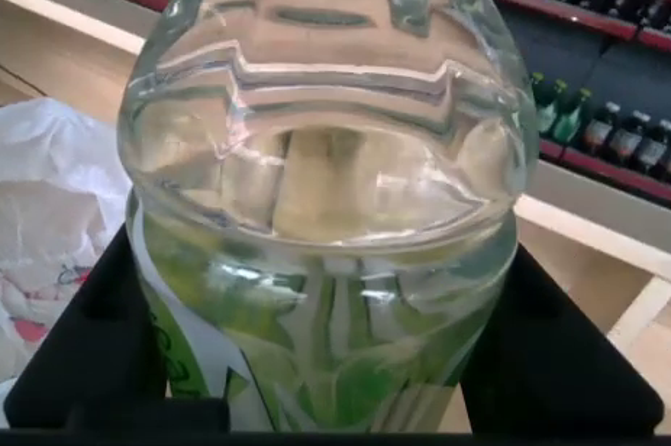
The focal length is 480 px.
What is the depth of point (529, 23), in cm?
160.1
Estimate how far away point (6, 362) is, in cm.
31.4
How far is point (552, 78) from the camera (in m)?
1.622
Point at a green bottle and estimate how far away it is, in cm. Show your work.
Position in the image: (567, 128)
Endpoints: (559, 143), (584, 89)
Size in pixels = √((584 - 559)² + (143 - 89)²) = 60 px
Actual size ≈ 18.7 cm
Depth = focal length · actual size / size in pixels = 480 · 18.7 / 60 = 149.6 cm
